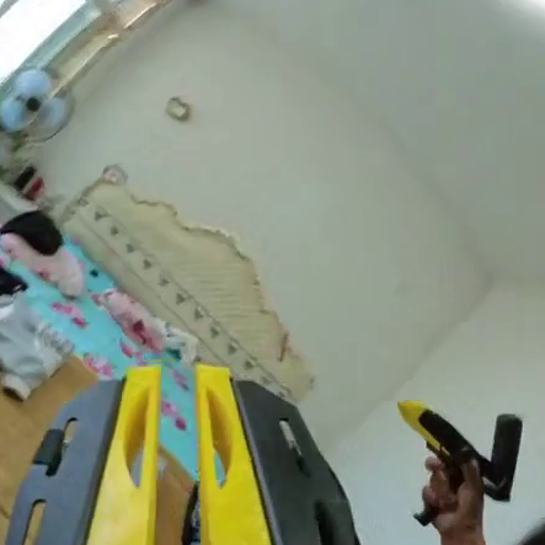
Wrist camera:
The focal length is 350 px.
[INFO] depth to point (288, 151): 9.2 feet
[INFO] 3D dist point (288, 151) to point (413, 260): 4.4 feet
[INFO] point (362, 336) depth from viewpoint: 9.5 feet
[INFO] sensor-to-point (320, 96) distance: 9.3 feet
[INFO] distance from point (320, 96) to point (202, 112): 3.2 feet
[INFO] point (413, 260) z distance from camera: 9.6 feet
